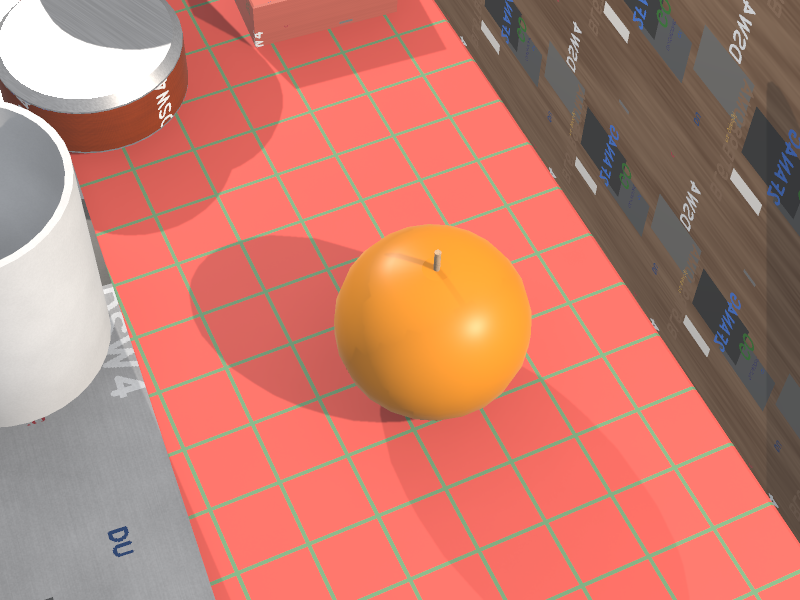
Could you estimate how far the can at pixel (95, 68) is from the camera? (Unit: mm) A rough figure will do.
Estimated at 645 mm.
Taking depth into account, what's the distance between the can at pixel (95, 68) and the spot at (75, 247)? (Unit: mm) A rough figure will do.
I'd say 136 mm.
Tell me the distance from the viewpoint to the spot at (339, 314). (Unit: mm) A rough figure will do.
It's 562 mm away.
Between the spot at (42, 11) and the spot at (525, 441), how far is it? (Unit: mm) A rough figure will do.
It comes to 293 mm.
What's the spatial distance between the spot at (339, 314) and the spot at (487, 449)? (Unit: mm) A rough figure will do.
My estimate is 82 mm.
